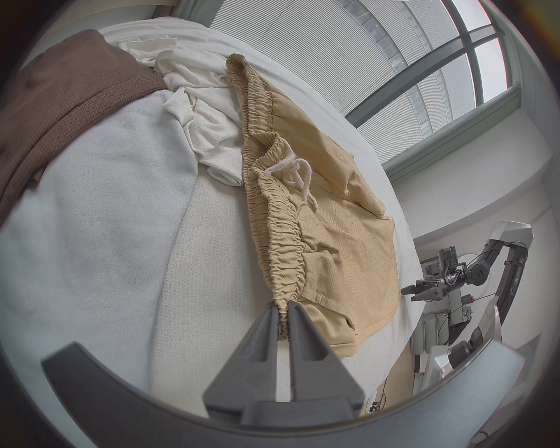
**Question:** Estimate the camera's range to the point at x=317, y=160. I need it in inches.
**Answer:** 7.6 in

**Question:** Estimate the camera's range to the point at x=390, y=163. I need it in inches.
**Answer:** 55.8 in

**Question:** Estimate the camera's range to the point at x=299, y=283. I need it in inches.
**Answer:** 3.7 in

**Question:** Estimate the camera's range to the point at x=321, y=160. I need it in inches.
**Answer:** 7.6 in

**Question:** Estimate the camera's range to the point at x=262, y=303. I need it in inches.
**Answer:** 4.7 in

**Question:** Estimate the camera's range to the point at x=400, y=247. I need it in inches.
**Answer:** 18.1 in

